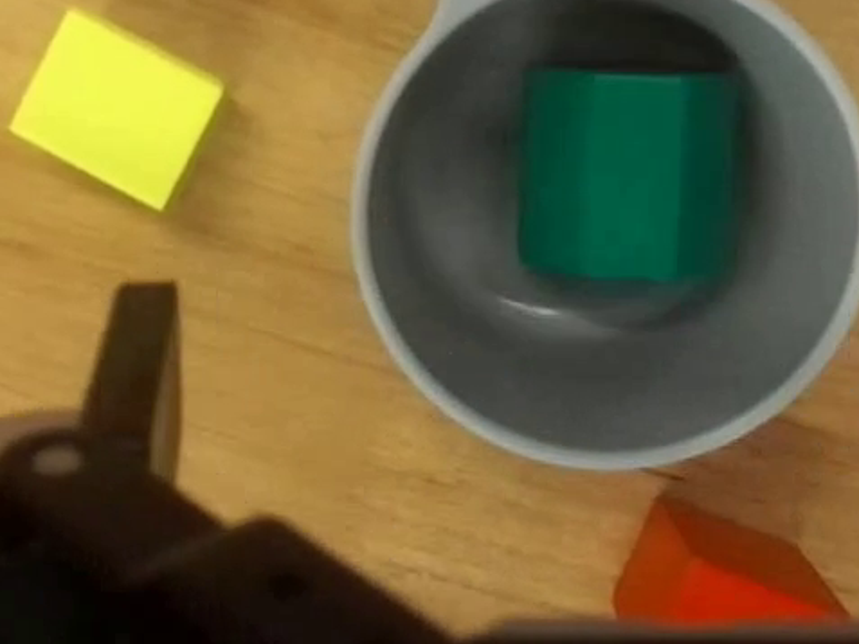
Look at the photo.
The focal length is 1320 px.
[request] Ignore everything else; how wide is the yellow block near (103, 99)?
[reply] 0.034 m
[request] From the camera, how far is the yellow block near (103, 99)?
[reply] 0.252 m
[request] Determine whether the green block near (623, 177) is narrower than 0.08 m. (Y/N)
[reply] Y
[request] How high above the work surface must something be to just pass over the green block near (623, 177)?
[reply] 0.041 m
